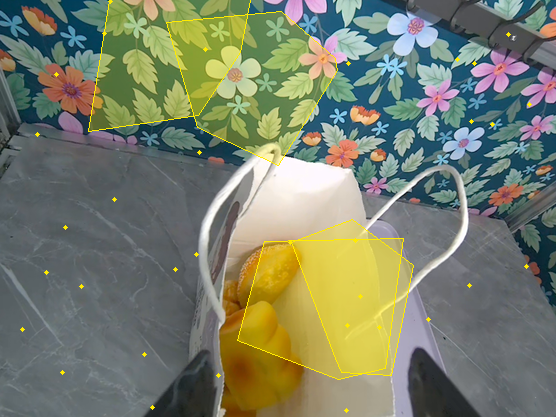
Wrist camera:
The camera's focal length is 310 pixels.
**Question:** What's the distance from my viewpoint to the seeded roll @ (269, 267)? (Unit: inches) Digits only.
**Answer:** 14.9

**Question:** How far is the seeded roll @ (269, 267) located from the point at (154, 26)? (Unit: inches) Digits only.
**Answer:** 14.2

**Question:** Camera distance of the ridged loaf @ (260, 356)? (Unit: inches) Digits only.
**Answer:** 12.5

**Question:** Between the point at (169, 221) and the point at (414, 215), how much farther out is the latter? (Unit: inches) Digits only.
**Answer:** 7.1

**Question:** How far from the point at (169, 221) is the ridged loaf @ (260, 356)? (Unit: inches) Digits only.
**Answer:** 11.6

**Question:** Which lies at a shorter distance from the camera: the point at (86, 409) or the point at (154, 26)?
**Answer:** point at (86, 409)

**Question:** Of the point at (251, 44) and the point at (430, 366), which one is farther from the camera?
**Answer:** point at (251, 44)

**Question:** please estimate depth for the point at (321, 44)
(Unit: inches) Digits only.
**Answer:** 18.5

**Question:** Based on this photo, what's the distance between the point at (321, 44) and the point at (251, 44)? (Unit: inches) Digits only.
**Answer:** 4.3

